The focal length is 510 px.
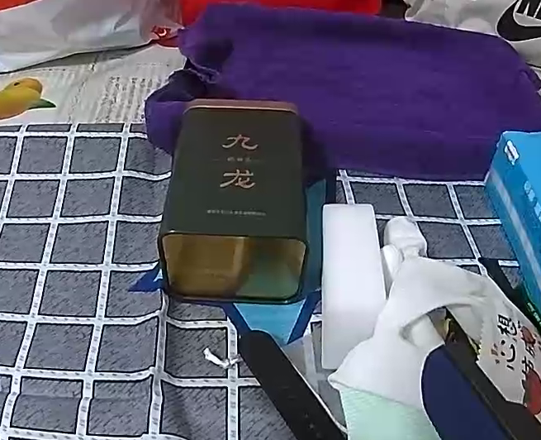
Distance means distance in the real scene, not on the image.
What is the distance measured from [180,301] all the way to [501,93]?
0.376m

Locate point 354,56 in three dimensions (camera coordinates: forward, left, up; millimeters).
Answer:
(505, -90, 168)

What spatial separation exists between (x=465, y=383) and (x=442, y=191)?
303 millimetres

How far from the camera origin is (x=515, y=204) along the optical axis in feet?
1.086

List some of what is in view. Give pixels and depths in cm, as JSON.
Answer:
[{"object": "dark tea tin", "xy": [237, 199], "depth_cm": 27.4}, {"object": "checked cloth", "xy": [14, 257], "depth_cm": 31.0}, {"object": "white block", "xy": [348, 274], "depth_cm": 25.1}, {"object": "purple towel", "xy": [369, 92], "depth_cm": 45.9}]

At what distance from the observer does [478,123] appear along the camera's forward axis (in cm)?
43.6

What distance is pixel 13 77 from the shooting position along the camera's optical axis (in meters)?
0.463

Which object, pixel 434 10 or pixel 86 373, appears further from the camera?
pixel 434 10

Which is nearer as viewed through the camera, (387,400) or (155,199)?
(387,400)

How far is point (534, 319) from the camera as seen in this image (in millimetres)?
246

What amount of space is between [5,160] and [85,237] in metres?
0.105

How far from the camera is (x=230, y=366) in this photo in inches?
10.64

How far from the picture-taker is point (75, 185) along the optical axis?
13.79 inches

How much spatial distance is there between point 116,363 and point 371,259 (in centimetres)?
14.8

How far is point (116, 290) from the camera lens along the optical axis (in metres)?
0.301

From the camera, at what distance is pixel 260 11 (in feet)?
1.646

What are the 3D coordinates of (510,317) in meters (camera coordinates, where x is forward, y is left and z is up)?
(0.228, -0.119, -0.048)

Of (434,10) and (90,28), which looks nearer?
(90,28)
